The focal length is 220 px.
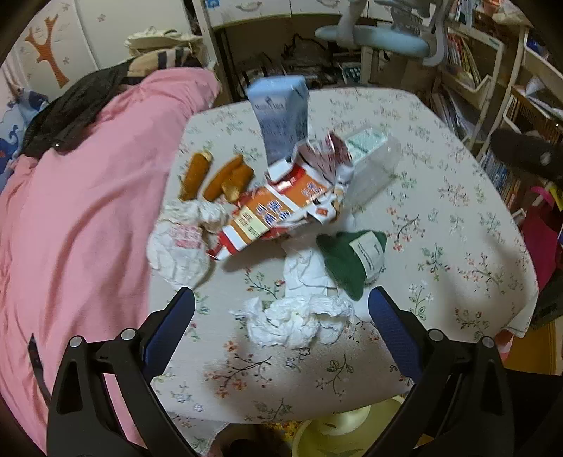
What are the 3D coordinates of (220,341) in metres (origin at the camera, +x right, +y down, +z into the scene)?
(-0.053, 0.101, 0.171)

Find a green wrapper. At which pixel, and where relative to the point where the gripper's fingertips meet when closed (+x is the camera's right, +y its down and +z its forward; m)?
(347, 260), offset (0.055, -0.009, 0.040)

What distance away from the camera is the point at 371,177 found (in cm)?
21.6

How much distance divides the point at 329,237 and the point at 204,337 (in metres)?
0.147

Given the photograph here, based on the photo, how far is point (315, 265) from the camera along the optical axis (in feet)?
0.658

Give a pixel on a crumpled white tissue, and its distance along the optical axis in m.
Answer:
(292,318), 0.173 m

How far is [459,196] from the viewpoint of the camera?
22.1 cm

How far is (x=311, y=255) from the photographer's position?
203 mm

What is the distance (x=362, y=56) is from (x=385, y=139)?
1.284m

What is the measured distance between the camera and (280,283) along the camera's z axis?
0.197 metres

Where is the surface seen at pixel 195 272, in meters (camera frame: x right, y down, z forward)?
(-0.080, 0.042, 0.193)

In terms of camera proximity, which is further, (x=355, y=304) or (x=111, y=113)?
(x=111, y=113)

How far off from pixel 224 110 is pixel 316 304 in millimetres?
391

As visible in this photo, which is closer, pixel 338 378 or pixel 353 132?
pixel 338 378

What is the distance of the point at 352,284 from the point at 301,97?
168 millimetres

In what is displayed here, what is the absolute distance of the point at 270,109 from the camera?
164 mm

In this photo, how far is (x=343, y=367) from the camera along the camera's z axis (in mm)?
150

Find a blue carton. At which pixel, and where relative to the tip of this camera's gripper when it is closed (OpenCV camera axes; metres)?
(282, 116), offset (0.002, -0.130, 0.036)

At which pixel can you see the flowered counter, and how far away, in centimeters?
(457, 225), 20.1 centimeters

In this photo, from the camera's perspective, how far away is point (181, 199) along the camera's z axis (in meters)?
0.252
